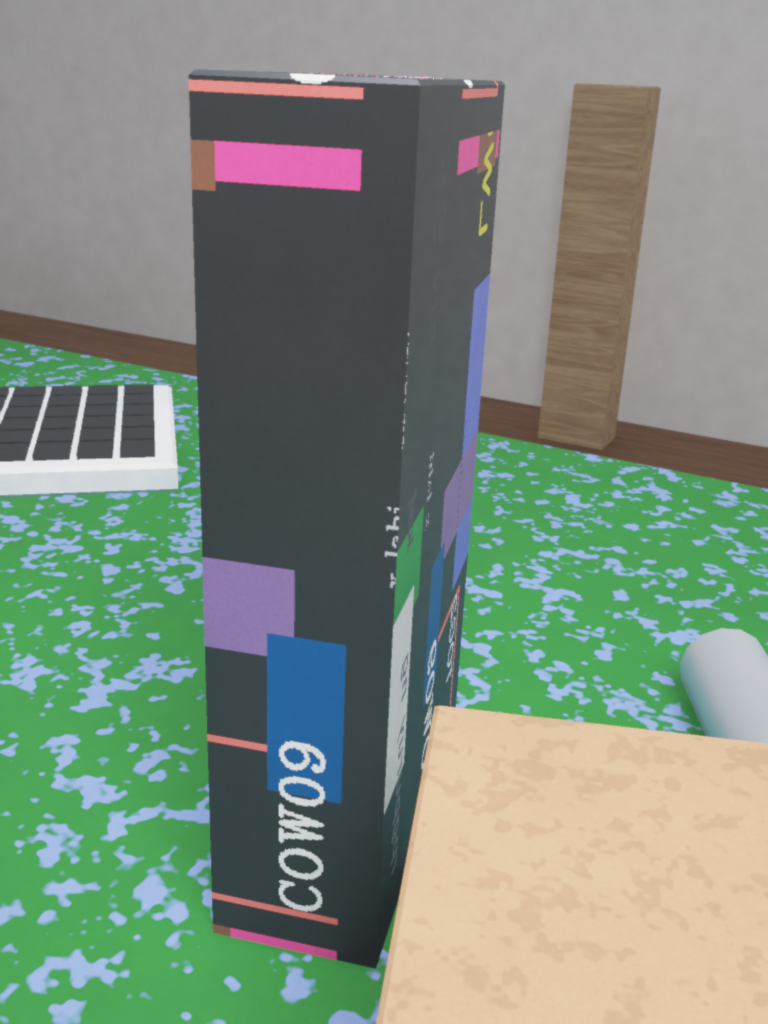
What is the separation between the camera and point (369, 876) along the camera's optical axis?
221 mm

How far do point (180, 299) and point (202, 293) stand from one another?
3513 mm

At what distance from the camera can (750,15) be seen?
2510 millimetres

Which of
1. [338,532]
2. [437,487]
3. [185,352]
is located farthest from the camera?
[185,352]

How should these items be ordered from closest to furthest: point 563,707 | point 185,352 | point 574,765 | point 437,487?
point 574,765
point 437,487
point 563,707
point 185,352

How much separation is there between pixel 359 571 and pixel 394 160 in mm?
73

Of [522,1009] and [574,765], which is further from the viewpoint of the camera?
[574,765]

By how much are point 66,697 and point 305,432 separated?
0.176 meters

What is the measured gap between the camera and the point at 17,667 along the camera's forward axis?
1.111 feet

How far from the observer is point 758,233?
265.9 centimetres

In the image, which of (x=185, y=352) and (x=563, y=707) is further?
(x=185, y=352)

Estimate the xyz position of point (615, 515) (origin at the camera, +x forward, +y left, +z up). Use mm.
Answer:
(478, -105, -2)

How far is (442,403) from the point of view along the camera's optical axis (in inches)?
8.64

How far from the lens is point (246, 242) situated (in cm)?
17.7

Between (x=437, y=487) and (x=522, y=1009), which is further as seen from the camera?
(x=437, y=487)

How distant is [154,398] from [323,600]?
0.393m

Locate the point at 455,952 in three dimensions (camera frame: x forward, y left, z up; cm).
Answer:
(13.1, -0.9, -5.5)

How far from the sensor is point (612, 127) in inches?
96.86

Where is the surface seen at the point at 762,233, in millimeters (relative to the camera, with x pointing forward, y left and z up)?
(2655, -954, 702)

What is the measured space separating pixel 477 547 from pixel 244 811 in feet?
0.764

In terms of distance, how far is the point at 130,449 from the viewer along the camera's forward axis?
0.483m

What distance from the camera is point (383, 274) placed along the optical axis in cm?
17.3

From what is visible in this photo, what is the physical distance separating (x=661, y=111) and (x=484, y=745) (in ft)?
9.180
